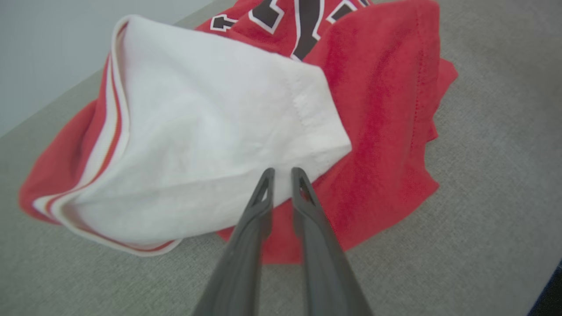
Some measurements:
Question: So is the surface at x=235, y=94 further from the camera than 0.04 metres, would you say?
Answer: Yep

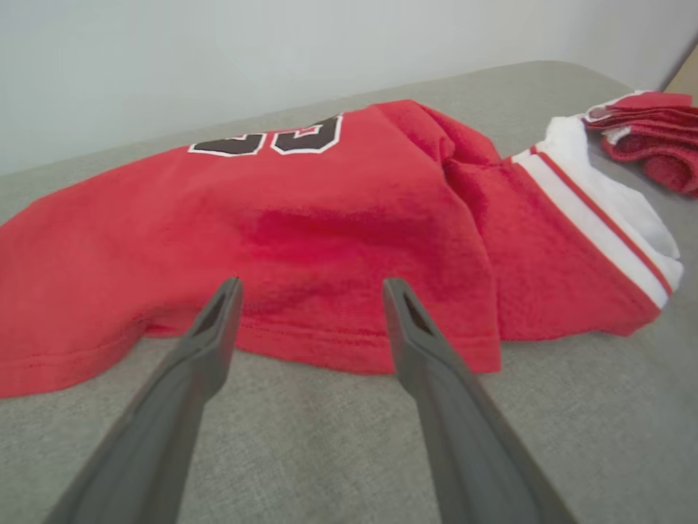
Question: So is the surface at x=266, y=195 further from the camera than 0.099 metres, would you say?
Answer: Yep

